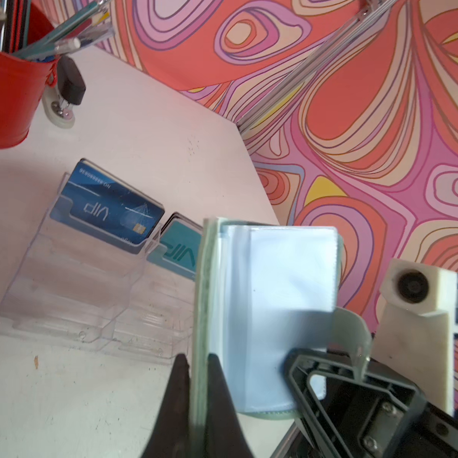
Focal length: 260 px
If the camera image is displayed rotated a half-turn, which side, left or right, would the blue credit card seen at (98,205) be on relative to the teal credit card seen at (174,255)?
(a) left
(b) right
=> b
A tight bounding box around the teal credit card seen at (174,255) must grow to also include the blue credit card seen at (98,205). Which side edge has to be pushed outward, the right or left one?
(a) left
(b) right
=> a
